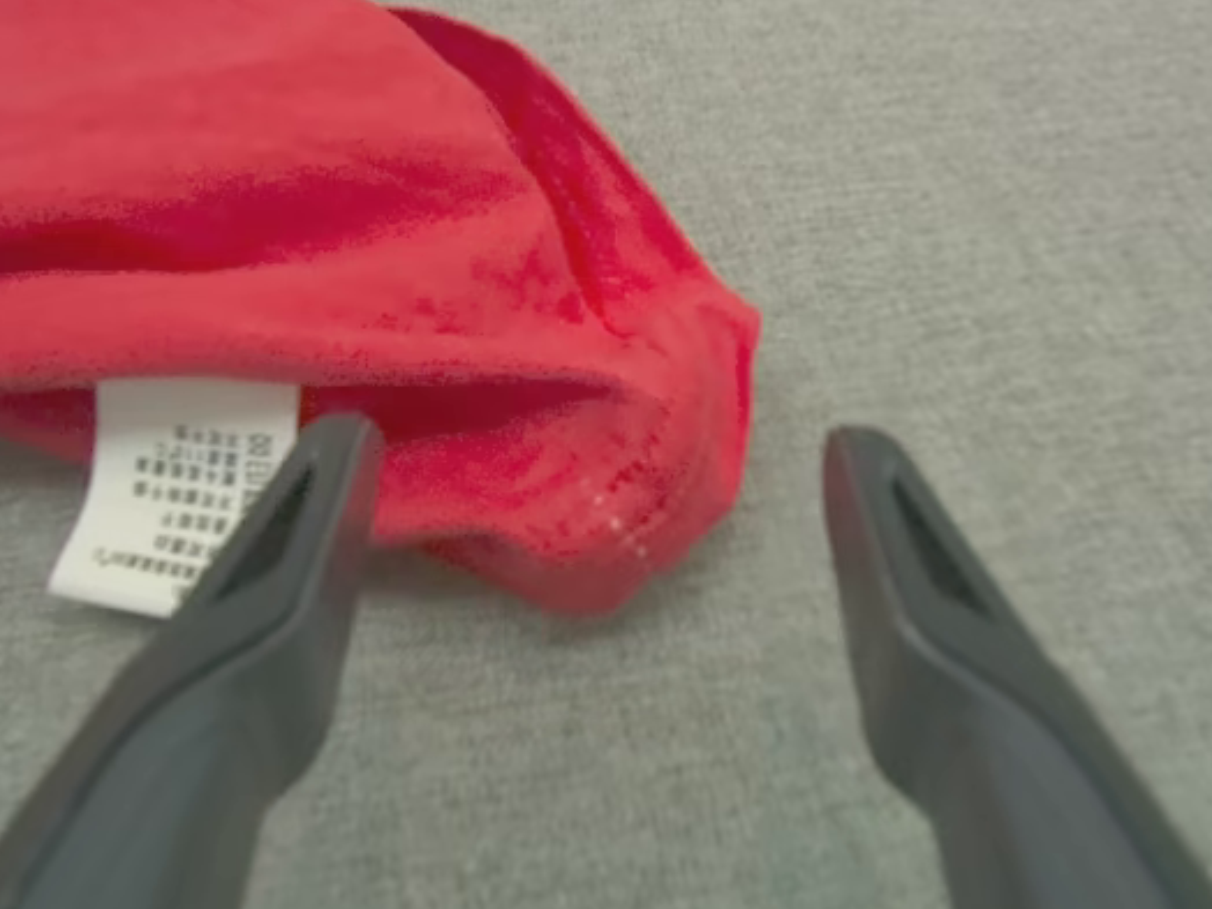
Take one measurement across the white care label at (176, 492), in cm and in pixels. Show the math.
Physical span ≈ 2.8 cm
Opposite edges: (145, 617), (205, 379)
Span in pixels = sqrt((205 - 145)^2 + (617 - 379)^2) = 245 px
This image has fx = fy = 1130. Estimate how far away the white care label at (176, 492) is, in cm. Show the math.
Depth = focal length * physical span / span in pixels = 1130 * 2.8 / 245 = 12.9 cm
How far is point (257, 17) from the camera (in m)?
0.166
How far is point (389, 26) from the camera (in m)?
0.166
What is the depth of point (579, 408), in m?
0.129
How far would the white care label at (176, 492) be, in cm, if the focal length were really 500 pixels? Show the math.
Depth = focal length * physical span / span in pixels = 500 * 2.8 / 245 = 5.7 cm
